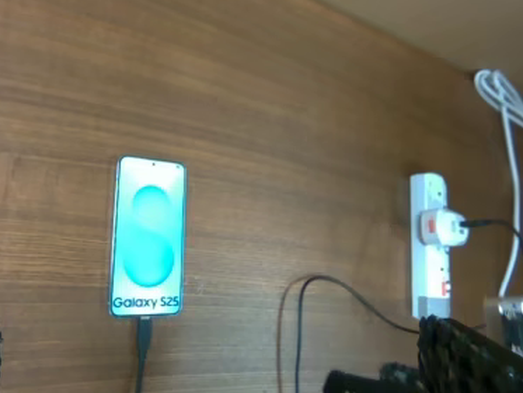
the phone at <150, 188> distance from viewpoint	43.5 centimetres
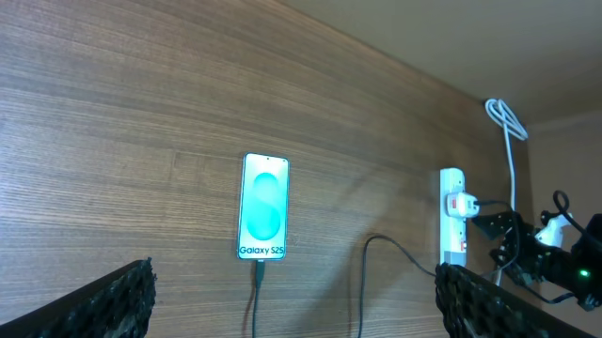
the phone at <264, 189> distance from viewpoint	43.4 centimetres
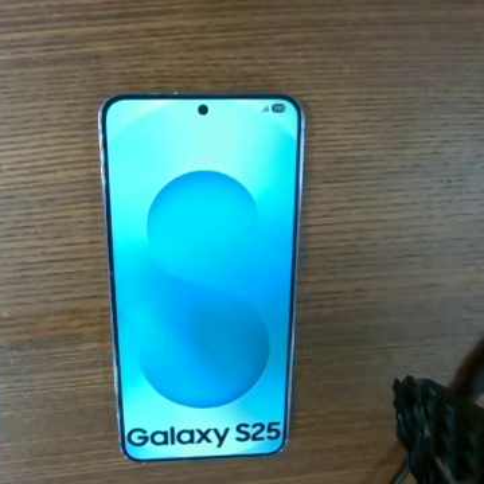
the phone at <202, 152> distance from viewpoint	15.3 centimetres
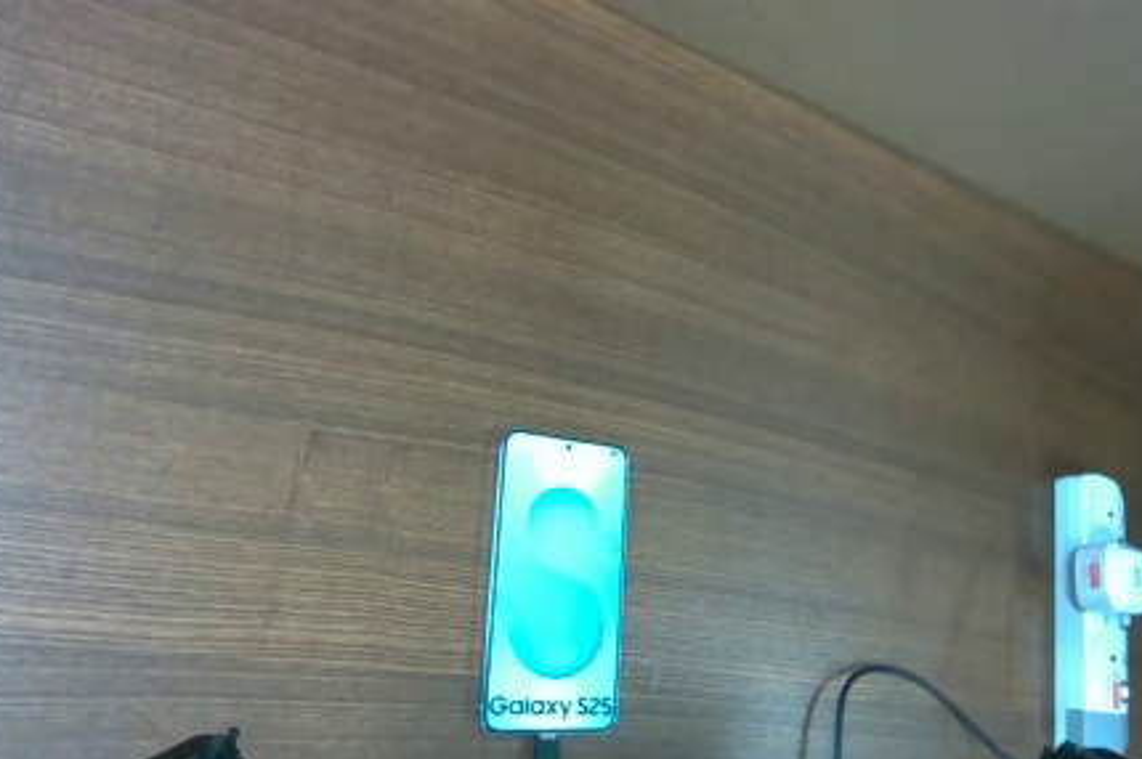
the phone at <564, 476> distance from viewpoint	43.9 centimetres
